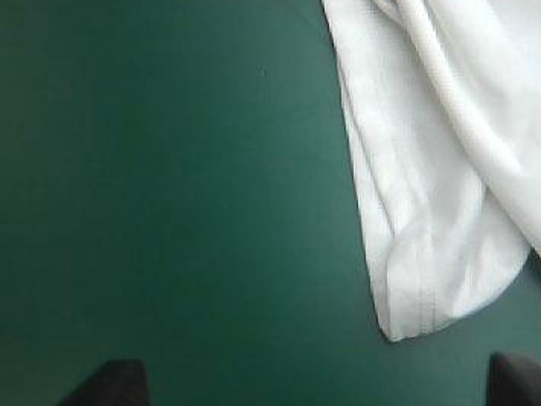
> From this vantage point, how far off is the spot at pixel (x=467, y=365) (cm)? Digits only.
34.8
> distance the spot at pixel (x=433, y=397) and the spot at pixel (x=57, y=231)
Give it in cm. Digits only.
20.0
> Calculate the distance from the spot at pixel (x=211, y=298) to the spot at pixel (x=176, y=186). Give it in cm. Digits only.
5.9
> Depth of the spot at pixel (x=433, y=397) from the viewer (cm)? Digits only.
34.7
> Please give distance of the spot at pixel (x=467, y=365) from the spot at pixel (x=316, y=275). Give it in cm. Digits only.
8.2
> From the camera, how far is the spot at pixel (x=316, y=275) (cm)? Digits only.
36.4
> What depth does the camera see the spot at pixel (x=57, y=231) at (cm)? Digits only.
38.3
> how about the spot at pixel (x=211, y=298), is it farther than 68 centimetres from the camera
Yes or no?
no
